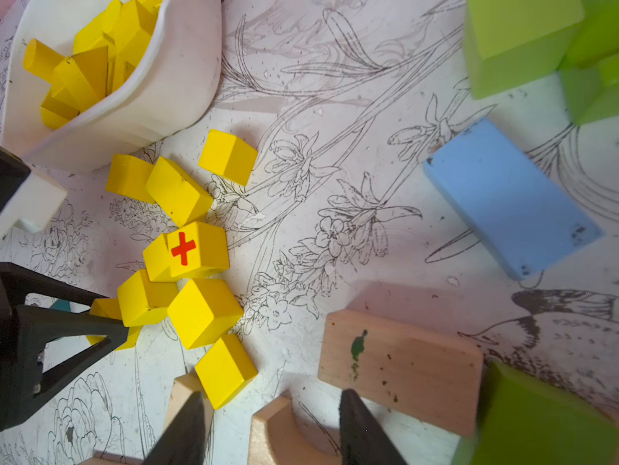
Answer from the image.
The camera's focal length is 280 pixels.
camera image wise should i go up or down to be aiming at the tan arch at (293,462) down
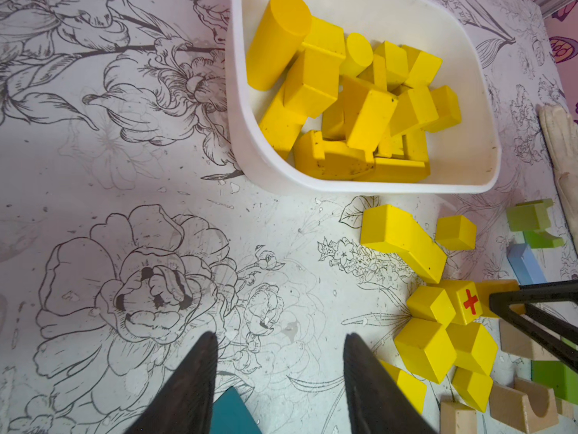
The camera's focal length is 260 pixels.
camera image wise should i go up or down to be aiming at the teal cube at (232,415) down
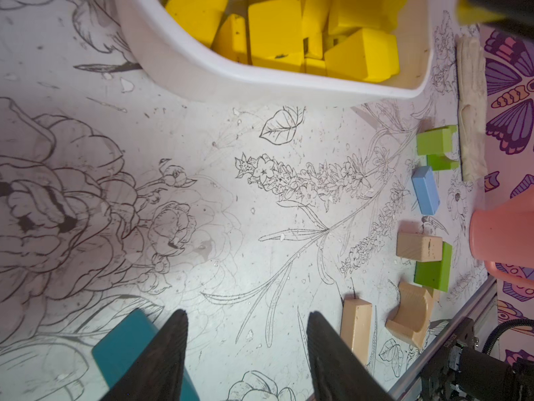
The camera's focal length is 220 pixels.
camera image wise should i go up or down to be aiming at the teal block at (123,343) down
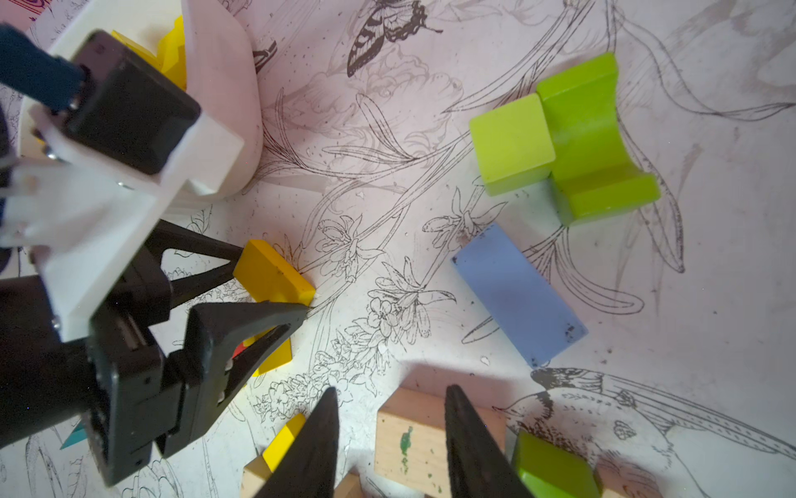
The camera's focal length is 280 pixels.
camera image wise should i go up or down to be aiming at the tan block down
